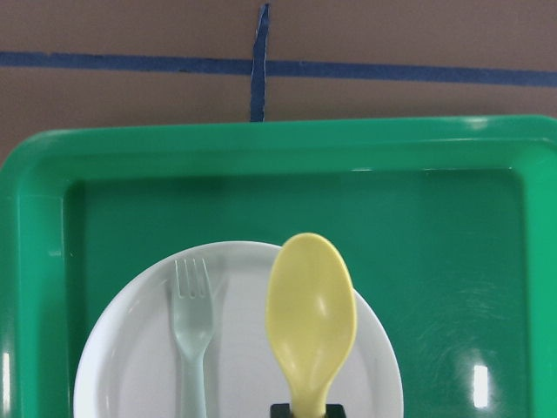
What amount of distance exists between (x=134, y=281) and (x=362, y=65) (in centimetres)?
19.2

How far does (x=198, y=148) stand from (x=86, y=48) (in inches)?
4.30

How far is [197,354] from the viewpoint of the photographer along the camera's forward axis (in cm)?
24.0

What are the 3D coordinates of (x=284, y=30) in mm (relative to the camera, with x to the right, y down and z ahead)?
(4, -114, 256)

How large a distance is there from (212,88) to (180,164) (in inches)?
2.20

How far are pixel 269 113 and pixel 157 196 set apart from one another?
0.285ft

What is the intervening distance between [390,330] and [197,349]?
0.117 metres

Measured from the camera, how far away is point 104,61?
0.842 feet

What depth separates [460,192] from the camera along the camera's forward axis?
9.85 inches

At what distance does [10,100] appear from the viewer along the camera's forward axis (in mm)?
257

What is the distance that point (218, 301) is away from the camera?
0.793 feet

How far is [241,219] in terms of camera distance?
0.249 m

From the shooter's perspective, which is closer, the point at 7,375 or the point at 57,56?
the point at 7,375

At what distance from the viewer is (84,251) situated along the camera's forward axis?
9.79 inches

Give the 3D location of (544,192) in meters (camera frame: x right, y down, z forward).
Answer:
(0.157, -0.011, 0.238)

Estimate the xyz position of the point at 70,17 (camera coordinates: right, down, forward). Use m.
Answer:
(-0.133, -0.123, 0.257)

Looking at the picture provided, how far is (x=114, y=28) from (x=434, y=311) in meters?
0.268

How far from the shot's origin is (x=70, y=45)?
0.843ft

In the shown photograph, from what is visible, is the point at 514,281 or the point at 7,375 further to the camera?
the point at 514,281

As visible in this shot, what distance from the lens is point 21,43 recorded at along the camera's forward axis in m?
0.257
